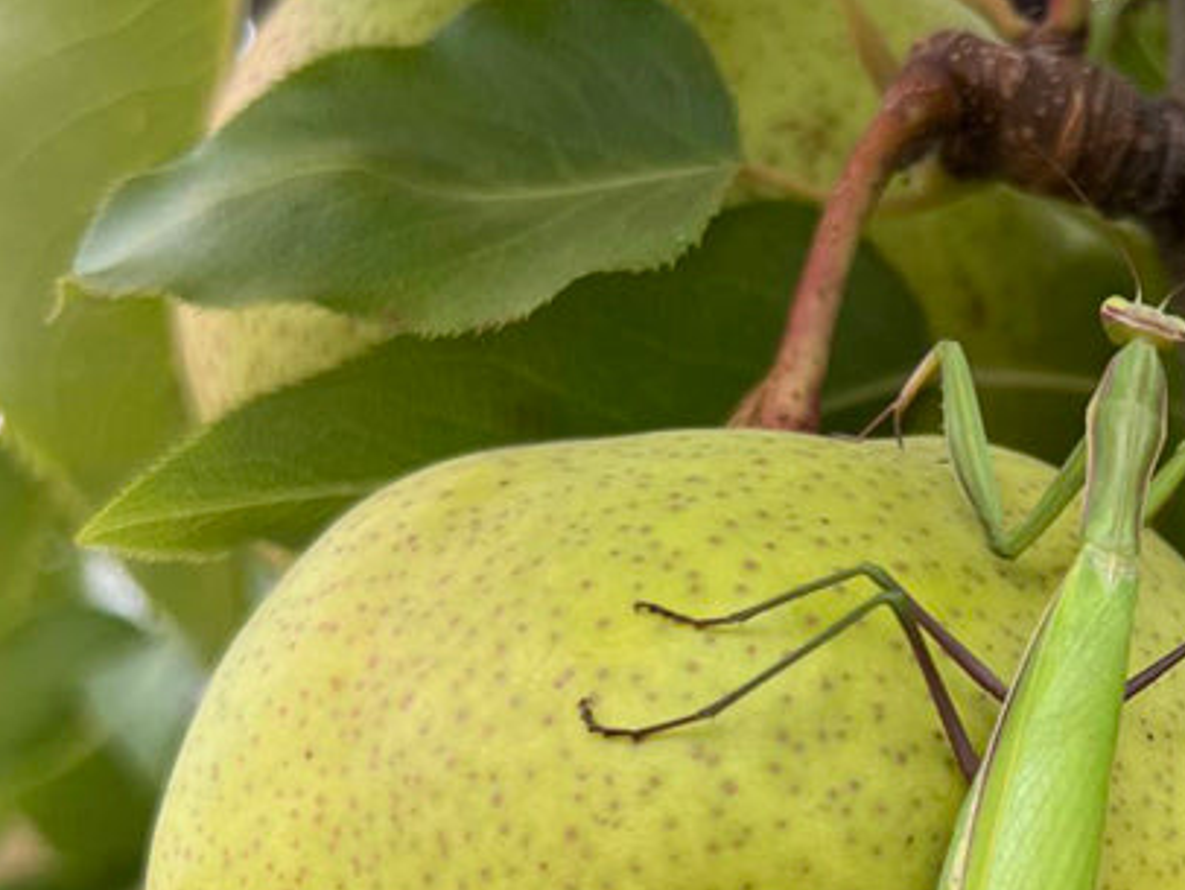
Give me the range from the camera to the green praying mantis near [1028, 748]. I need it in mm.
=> 272 mm.
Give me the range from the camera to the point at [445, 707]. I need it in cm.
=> 27.8 cm.
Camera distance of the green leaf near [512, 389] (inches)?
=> 13.0 in.
